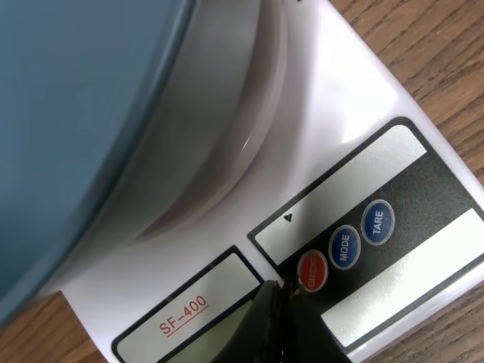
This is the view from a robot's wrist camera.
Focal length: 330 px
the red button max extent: 0.6 in
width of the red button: 0.4 in
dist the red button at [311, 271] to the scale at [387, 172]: 1.7 in
